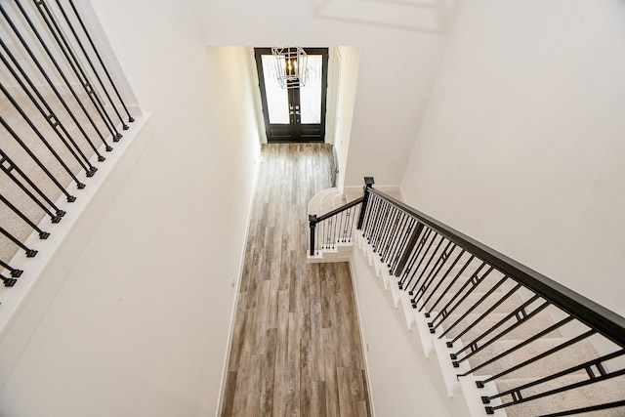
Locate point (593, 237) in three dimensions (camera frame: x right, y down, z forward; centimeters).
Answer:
(186, 19, 183)

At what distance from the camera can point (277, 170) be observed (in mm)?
6609

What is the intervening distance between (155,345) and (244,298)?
7.80 ft

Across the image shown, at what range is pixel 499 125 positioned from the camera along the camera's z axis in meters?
2.66

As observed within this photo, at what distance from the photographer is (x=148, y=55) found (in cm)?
194

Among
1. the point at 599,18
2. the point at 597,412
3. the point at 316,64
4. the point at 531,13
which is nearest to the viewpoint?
the point at 597,412

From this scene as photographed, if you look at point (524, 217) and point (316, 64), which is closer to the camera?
point (524, 217)

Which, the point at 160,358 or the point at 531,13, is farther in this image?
the point at 531,13

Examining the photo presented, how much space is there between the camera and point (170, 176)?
212cm

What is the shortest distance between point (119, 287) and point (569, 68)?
3272 millimetres

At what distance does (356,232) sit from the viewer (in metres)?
3.79

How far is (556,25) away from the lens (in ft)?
6.82

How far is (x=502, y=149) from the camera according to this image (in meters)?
2.61

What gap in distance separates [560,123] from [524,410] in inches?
76.7

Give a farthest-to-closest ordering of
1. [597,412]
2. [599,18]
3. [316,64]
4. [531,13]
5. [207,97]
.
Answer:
[316,64] → [207,97] → [531,13] → [599,18] → [597,412]

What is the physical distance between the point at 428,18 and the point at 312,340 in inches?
165

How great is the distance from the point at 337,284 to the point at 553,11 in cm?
381

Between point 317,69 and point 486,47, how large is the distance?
405cm

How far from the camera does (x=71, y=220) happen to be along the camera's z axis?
3.75 feet

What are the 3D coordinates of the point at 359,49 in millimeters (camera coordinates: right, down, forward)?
(565, -1899, 3291)

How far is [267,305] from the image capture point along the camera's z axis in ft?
13.5

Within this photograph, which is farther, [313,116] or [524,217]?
[313,116]

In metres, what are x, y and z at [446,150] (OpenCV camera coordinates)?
(1.73, -0.74, 3.55)
